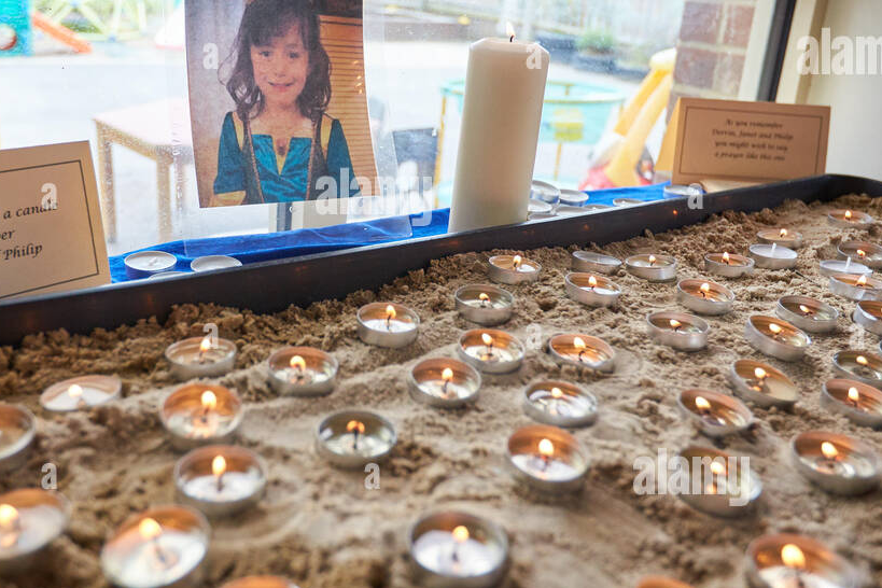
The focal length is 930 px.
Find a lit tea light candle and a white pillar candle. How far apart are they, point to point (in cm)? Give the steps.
Lit tea light candle: pixel (801, 577), depth ≈ 33.7 cm
White pillar candle: pixel (499, 133), depth ≈ 62.0 cm
Difference in the image plane ≈ 20.9 cm
Depth difference = 62.0 - 33.7 = 28.3 cm
Total distance = sqrt(difference in the image plane^2 + depth difference^2) = sqrt(20.9^2 + 28.3^2) = 35.2 cm
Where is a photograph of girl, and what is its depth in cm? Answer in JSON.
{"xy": [275, 75], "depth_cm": 60.4}
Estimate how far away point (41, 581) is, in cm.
31.9
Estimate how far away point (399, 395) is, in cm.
43.9
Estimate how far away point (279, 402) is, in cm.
42.3
